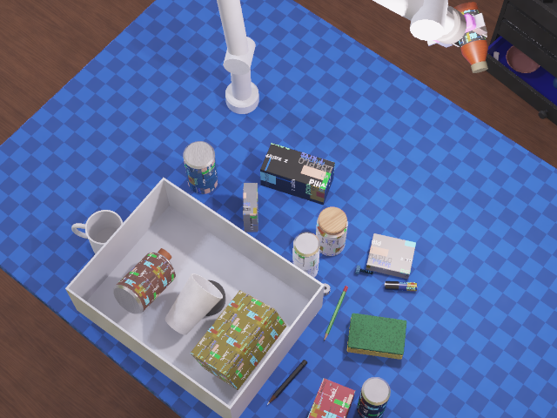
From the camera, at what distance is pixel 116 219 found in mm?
2004

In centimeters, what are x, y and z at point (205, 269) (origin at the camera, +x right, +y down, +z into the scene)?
(-15.1, 12.6, 201.3)

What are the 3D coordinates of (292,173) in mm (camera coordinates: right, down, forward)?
(30, -74, 2032)

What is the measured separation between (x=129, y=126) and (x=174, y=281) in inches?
15.44

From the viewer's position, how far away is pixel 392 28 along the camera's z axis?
10.337 ft

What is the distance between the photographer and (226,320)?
6.129 feet

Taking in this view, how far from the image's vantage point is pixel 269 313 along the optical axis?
184.0 cm

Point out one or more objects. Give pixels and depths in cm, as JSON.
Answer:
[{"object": "can", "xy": [200, 167], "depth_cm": 198.6}, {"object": "pencil", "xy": [288, 380], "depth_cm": 190.1}]

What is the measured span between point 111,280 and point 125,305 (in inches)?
5.15

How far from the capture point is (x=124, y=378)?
263.9 cm

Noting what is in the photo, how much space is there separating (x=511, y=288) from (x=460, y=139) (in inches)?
14.23

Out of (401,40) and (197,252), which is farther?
(401,40)

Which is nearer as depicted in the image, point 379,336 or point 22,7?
point 379,336

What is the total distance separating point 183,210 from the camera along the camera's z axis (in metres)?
2.05

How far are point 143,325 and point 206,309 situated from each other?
150 mm

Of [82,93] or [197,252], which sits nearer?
[197,252]

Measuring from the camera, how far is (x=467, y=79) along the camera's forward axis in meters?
3.06

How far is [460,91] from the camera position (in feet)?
9.98
